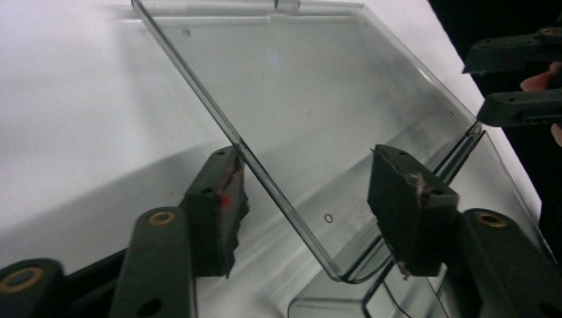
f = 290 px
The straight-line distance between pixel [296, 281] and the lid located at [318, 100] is 100 mm.
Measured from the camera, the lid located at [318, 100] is 169 mm away.
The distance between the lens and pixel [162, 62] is 116 mm.
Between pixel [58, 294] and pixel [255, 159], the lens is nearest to pixel [58, 294].
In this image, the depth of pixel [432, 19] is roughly 368 mm.
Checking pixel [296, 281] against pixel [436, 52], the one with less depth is pixel [296, 281].
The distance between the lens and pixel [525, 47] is 190 mm.
